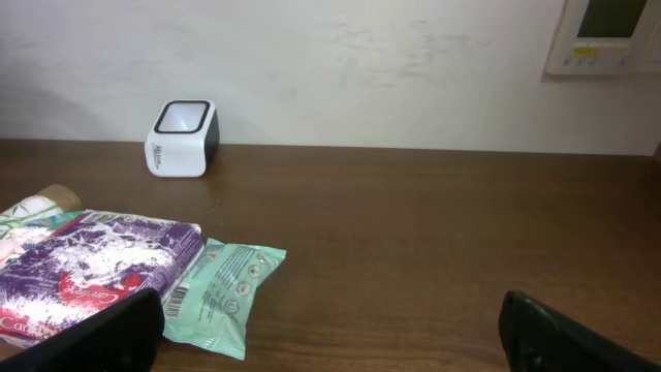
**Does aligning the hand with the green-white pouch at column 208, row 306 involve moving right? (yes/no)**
No.

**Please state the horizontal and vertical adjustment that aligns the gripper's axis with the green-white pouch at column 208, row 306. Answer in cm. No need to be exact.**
left 9, down 12

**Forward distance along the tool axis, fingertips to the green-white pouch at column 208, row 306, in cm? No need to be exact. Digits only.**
12

